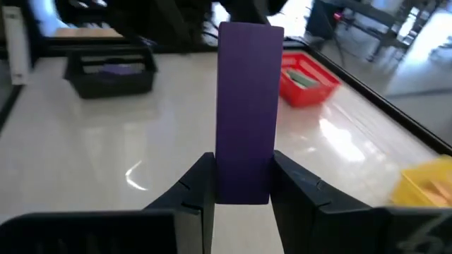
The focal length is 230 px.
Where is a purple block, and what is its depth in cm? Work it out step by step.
Location: (250, 41)
Edge pixels: (243, 203), (251, 24)
Size in the image = √((251 - 243)² + (203 - 24)²) = 179 px
True size ≈ 7.2 cm
Depth = focal length × true size / size in the image = 230 × 7.2 / 179 = 9.3 cm
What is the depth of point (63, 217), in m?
0.03
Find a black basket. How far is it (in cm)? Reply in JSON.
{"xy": [107, 73], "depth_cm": 44.2}
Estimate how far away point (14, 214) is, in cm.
25.6
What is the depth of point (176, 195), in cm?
6.6
